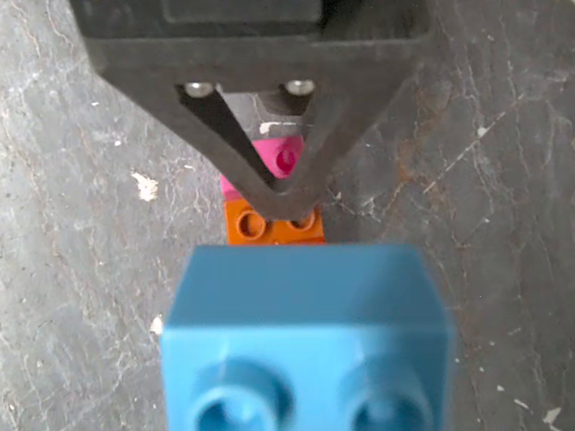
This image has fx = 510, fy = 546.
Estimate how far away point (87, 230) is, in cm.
19.3
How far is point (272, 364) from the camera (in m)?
0.06
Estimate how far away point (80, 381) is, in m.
0.20
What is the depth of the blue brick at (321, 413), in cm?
6.0
